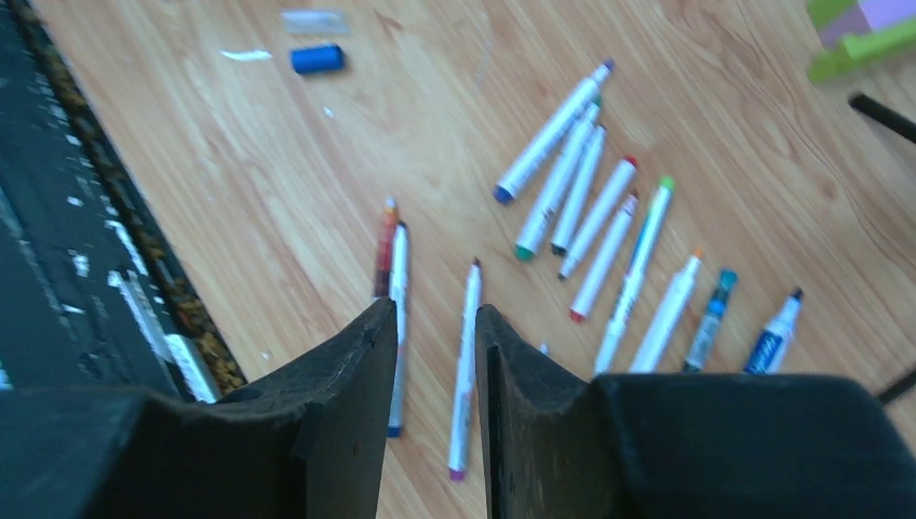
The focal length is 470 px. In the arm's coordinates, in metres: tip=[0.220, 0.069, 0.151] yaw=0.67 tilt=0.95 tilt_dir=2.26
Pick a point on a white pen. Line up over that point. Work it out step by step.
White pen: pixel (475, 280)
Going straight down, the gripper lands at: (453, 302)
Error right in the picture ≈ 0.014 m
Error up in the picture ≈ 0.013 m
Picture right, in the arm's axes = (cos(yaw), sin(yaw)) = (cos(0.67), sin(0.67)) = (0.784, 0.621)
Picture up, in the arm's axes = (-sin(yaw), cos(yaw)) = (-0.621, 0.784)
Move = error right × picture right + error up × picture up = 0.014 × (0.784, 0.621) + 0.013 × (-0.621, 0.784) = (0.003, 0.019) m
Target = tip + move = (0.220, 0.069) + (0.003, 0.019) = (0.223, 0.088) m
Length of the move = √(0.003² + 0.019²) = 0.019 m
Lined up already (within 0.02 m)? 0.019 < 0.02, so yes
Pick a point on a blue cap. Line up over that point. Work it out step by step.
Blue cap: pixel (313, 60)
Going straight down, the gripper lands at: (453, 302)
Error right in the picture ≈ -0.088 m
Error up in the picture ≈ 0.154 m
Picture right, in the arm's axes = (cos(yaw), sin(yaw)) = (cos(0.67), sin(0.67)) = (0.784, 0.621)
Picture up, in the arm's axes = (-sin(yaw), cos(yaw)) = (-0.621, 0.784)
Move = error right × picture right + error up × picture up = -0.088 × (0.784, 0.621) + 0.154 × (-0.621, 0.784) = (-0.165, 0.066) m
Target = tip + move = (0.220, 0.069) + (-0.165, 0.066) = (0.055, 0.135) m
Length of the move = √((-0.165)² + 0.066²) = 0.178 m
Lined up already (within 0.02 m)? 0.178 ≥ 0.02, so no
